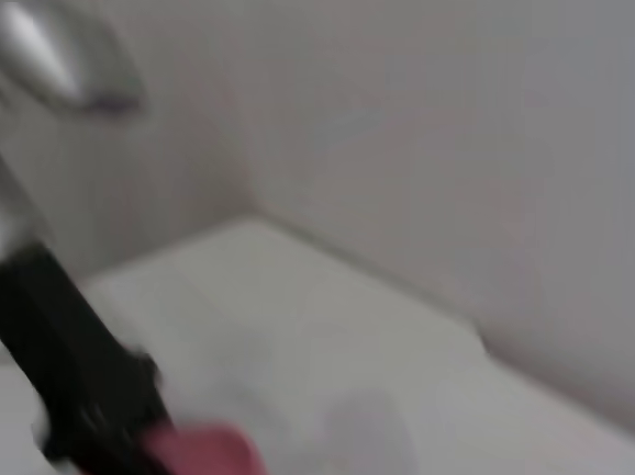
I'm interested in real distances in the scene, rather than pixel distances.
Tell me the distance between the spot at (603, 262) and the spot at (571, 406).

11.3 cm

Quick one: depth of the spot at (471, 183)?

51.4 cm

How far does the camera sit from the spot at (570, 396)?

49.4 cm

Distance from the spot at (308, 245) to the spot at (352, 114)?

19.9 cm

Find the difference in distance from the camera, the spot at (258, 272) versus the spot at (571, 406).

24.9 cm

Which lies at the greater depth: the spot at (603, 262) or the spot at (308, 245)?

the spot at (308, 245)

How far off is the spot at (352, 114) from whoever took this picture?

60.4 cm

